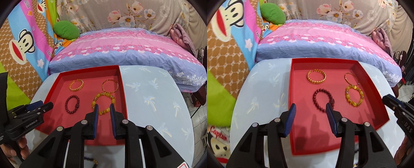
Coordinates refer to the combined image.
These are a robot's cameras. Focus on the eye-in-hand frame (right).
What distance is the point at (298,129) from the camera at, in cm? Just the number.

15.2

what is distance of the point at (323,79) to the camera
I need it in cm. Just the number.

24.8

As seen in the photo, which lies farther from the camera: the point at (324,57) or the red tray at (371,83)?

point at (324,57)

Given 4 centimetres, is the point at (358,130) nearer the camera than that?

No.

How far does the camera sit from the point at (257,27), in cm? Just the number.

30.3

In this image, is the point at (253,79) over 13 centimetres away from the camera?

Yes.

